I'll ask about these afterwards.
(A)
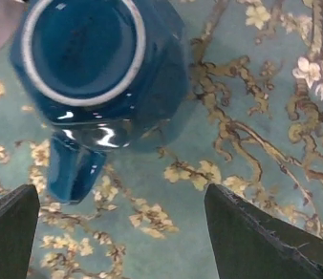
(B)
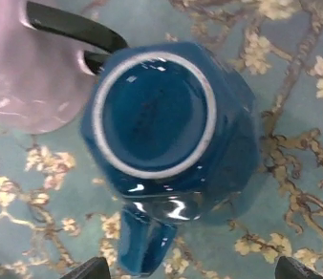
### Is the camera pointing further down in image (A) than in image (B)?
Yes

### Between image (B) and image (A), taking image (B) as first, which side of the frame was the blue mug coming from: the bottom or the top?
The bottom

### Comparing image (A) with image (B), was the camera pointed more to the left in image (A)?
No

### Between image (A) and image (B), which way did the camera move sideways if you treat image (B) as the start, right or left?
Right

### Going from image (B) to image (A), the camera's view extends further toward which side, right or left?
Right

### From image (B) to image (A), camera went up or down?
Down

